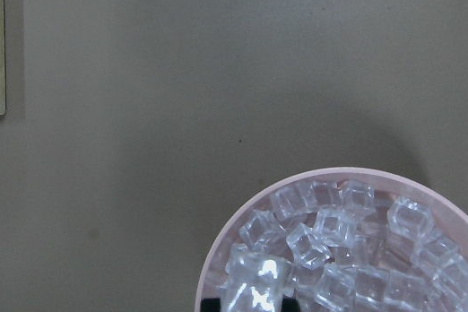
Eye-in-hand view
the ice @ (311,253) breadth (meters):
0.023
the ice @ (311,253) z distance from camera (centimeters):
30.9
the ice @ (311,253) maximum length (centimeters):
3.3
